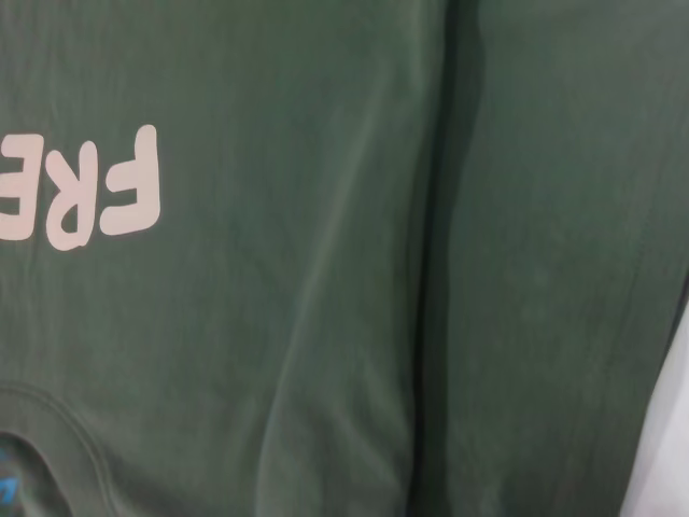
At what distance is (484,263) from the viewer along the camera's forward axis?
22.1 cm

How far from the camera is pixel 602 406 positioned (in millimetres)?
200

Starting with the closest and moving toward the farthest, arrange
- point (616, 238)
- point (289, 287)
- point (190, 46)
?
point (616, 238) < point (289, 287) < point (190, 46)

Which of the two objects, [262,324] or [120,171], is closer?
[262,324]

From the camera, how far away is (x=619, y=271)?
20.2 cm

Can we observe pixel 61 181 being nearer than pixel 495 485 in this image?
No

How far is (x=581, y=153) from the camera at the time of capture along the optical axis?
0.211 meters

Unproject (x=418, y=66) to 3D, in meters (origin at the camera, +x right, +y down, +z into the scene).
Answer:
(0.024, -0.071, 0.236)

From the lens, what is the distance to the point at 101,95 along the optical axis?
317 mm

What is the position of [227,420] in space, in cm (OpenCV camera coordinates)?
(-4.9, 6.3, 25.9)

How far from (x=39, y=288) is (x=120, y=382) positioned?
0.072 metres

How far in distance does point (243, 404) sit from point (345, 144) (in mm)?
109

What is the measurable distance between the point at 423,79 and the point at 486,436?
0.412 ft

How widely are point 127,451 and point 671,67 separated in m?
0.252

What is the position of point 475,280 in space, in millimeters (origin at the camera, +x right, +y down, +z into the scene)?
(42, 6, 221)

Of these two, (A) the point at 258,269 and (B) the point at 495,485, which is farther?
(A) the point at 258,269

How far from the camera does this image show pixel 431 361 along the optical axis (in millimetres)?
225

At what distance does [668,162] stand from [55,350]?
26.9 cm

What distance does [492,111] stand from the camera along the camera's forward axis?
22.6cm

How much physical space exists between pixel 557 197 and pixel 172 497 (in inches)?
7.47

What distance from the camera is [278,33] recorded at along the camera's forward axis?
0.272m

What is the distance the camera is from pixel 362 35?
0.253m

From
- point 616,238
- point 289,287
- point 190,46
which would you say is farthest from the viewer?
point 190,46
